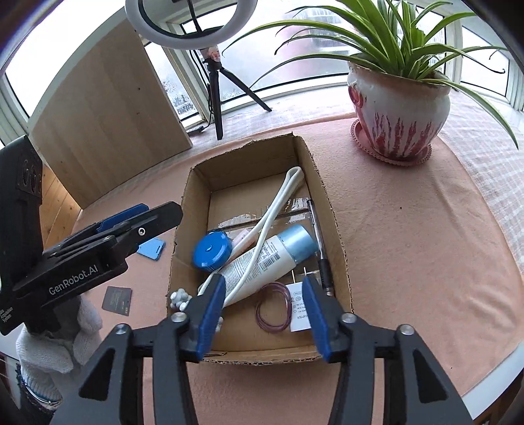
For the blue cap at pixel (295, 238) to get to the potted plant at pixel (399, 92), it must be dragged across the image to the right.
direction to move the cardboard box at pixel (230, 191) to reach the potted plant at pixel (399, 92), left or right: right
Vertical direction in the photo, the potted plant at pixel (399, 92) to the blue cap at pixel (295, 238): down.
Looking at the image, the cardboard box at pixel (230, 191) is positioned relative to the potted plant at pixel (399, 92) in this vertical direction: down.
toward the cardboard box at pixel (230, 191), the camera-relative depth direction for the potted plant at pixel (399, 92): farther
